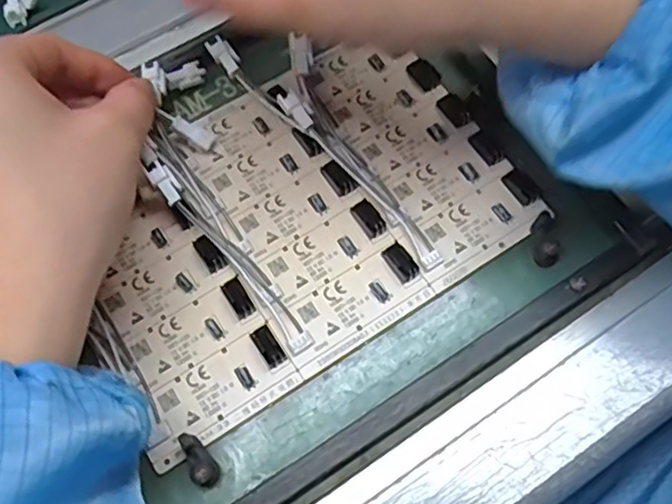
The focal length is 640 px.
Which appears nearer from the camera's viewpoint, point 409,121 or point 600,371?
point 600,371

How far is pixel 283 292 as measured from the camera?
0.27m

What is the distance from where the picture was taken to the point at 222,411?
0.832 ft

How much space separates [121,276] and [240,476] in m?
0.10

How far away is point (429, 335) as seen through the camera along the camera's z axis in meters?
0.27

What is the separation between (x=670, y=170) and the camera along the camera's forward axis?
0.667 ft

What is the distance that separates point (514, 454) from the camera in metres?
0.24

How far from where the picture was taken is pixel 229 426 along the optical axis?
252mm

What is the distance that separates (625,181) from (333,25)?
10.8cm

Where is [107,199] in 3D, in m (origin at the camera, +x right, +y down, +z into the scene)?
(-0.074, -0.017, 0.208)

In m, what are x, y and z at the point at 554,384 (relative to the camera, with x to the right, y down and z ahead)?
(0.085, 0.051, 0.249)

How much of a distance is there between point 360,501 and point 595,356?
0.11 m

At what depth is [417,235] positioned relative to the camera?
0.911ft

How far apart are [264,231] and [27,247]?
0.11 metres

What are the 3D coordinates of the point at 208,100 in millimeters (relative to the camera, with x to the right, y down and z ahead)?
(-61, -73, 308)

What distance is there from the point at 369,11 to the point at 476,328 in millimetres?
133

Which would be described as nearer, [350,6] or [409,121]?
[350,6]

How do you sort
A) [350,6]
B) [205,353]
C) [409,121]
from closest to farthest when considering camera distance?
[350,6] → [205,353] → [409,121]

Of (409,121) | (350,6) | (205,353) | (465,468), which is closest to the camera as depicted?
(350,6)

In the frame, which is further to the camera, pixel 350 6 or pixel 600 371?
pixel 600 371

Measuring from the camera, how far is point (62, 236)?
0.633 ft

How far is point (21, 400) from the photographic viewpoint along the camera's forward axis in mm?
155

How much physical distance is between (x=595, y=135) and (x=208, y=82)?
0.18 meters
